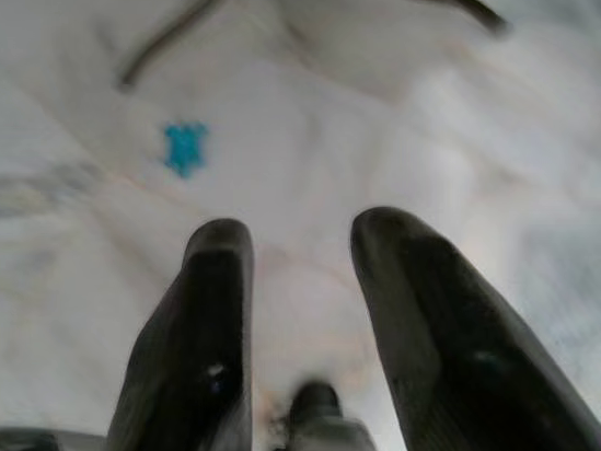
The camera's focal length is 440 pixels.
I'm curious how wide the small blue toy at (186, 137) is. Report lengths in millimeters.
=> Just about 55 mm.
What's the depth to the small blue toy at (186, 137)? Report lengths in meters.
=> Its depth is about 0.723 m.
